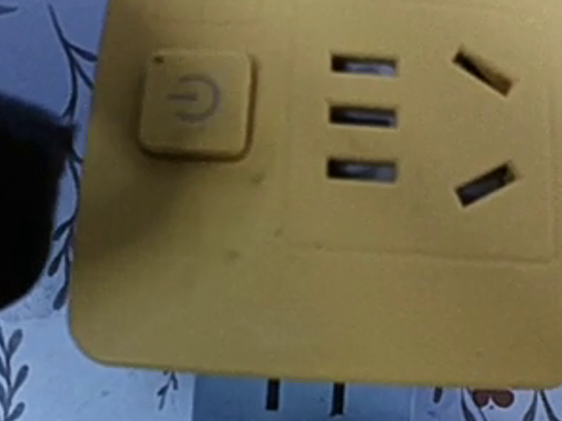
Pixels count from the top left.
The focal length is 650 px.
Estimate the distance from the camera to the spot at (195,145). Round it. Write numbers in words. Three inches.
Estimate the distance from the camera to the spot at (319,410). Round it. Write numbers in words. Five inches.
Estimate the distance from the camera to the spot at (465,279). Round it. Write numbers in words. Three inches.
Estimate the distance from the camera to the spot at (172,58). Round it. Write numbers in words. Three inches.
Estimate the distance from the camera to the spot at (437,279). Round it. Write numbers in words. Three inches.
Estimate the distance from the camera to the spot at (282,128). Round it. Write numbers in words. Three inches.
